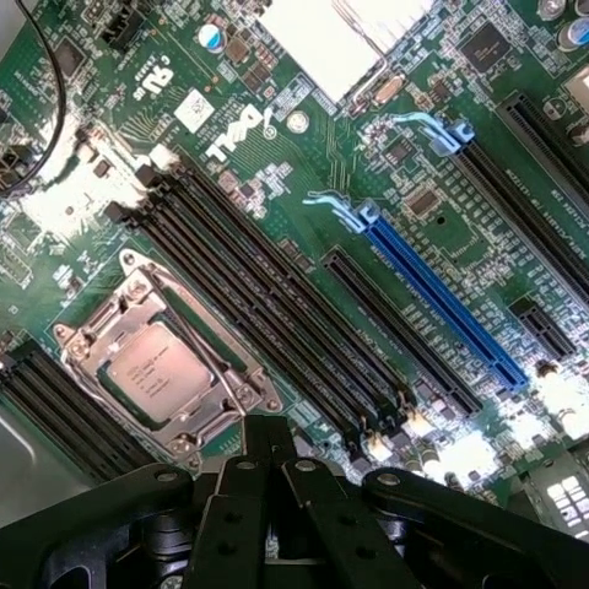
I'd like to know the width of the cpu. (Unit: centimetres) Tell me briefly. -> Looks like 4.1 centimetres.
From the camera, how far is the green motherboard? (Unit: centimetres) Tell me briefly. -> 19.0 centimetres, roughly.
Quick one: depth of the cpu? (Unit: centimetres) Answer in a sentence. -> The cpu sits about 23.0 centimetres away.
